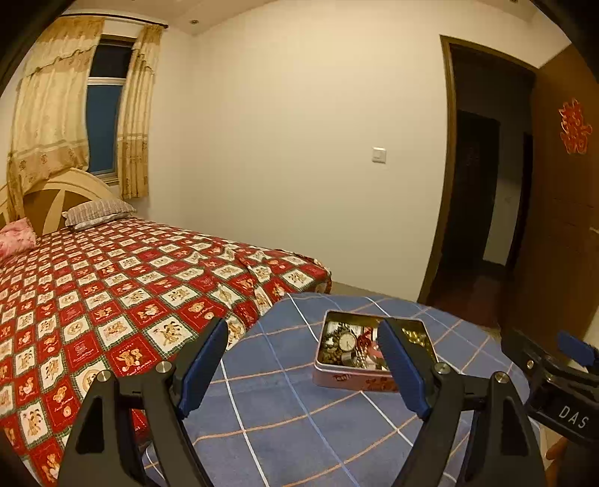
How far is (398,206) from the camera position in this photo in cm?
137.6

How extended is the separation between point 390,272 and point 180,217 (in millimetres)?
2156

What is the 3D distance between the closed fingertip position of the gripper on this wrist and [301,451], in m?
0.21

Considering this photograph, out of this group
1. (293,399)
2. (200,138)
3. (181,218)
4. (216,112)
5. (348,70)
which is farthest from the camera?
(181,218)

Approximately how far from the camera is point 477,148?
2.08 metres

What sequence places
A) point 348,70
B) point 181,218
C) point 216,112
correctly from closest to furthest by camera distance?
point 348,70 < point 216,112 < point 181,218

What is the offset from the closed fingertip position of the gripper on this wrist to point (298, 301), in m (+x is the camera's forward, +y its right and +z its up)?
(0.381, -0.008, -0.063)

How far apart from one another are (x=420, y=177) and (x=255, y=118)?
132.4cm

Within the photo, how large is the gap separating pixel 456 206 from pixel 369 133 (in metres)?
1.93

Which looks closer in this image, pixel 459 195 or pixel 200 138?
pixel 200 138

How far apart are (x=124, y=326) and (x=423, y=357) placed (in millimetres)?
503

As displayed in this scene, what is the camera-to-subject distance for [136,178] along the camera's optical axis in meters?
1.60

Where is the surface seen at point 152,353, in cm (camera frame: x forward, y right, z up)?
(31.6, -26.1, -16.8)

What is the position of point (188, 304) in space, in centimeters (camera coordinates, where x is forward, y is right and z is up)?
(46.4, -25.4, -10.3)

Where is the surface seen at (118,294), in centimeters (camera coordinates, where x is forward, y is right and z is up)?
(46.8, -49.2, -9.7)

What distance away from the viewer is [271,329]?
422 millimetres

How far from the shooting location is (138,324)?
370mm

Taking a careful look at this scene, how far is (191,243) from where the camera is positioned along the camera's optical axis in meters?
0.89

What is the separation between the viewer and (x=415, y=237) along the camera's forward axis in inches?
54.59

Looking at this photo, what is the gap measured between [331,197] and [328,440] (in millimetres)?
1482

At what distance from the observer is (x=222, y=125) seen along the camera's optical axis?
1718 millimetres

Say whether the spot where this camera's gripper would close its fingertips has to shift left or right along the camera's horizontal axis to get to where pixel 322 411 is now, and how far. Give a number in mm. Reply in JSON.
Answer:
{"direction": "right", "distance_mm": 29}

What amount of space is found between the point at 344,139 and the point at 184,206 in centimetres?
174.5

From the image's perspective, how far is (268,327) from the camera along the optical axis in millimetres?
426

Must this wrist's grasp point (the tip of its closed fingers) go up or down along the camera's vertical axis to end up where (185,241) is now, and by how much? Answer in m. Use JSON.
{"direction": "up", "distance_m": 0.105}

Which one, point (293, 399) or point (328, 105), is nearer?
point (293, 399)

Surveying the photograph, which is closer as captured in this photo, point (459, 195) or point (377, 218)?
point (377, 218)
